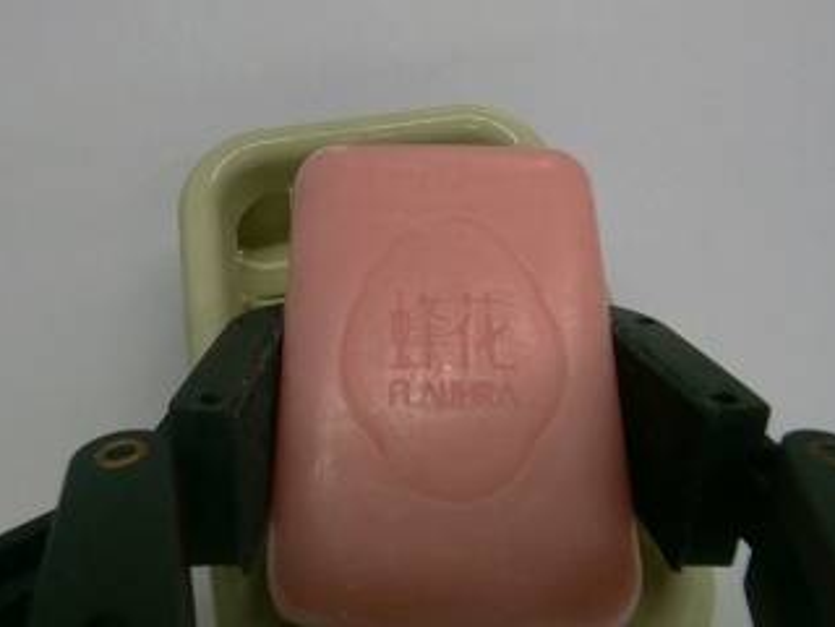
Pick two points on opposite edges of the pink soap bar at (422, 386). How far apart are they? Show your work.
Physical span: about 4.7 cm
Endpoints: (283, 386), (614, 386)
Span in the image = 614 - 283 = 331 px
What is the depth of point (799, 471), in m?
0.06
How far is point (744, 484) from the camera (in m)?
0.07
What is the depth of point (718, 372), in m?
0.07
